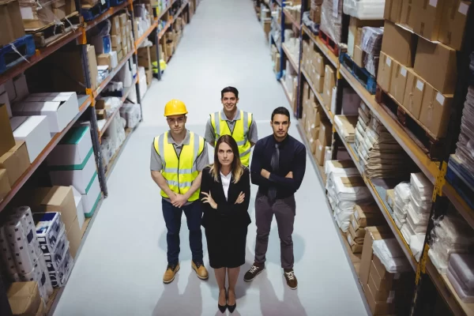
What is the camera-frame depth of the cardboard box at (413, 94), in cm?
259.4
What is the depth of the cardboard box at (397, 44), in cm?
285.5
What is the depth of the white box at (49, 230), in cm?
340.2
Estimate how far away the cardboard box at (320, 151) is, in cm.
548.4
